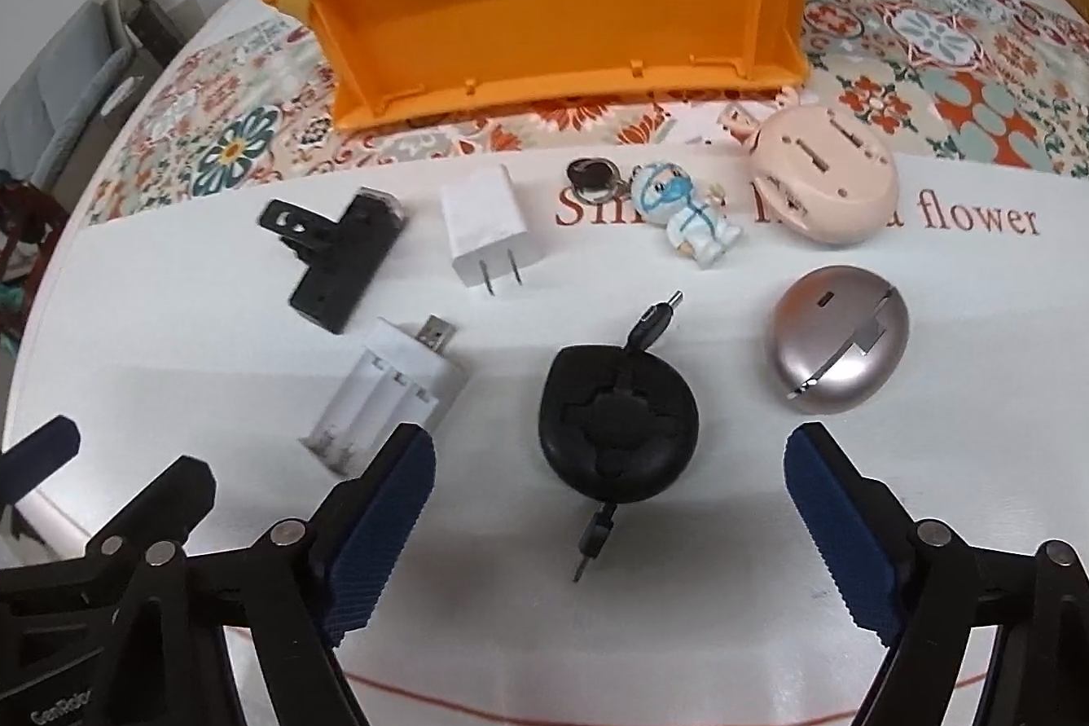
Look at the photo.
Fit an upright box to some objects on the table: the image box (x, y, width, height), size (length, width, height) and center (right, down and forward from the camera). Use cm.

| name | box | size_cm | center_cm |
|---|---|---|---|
| pink round device | [751, 105, 147, 140] | [6.6, 6.1, 3.7] | [12.0, -7.4, 18.6] |
| white power adapter | [441, 165, 101, 130] | [4.9, 3.5, 2.3] | [-2.6, -5.7, 21.8] |
| doctor figurine keychain | [630, 162, 112, 107] | [4.9, 3.0, 2.6] | [5.9, -6.4, 20.1] |
| black plastic clip | [259, 189, 147, 145] | [6.8, 5.1, 4.4] | [-10.6, -5.3, 22.3] |

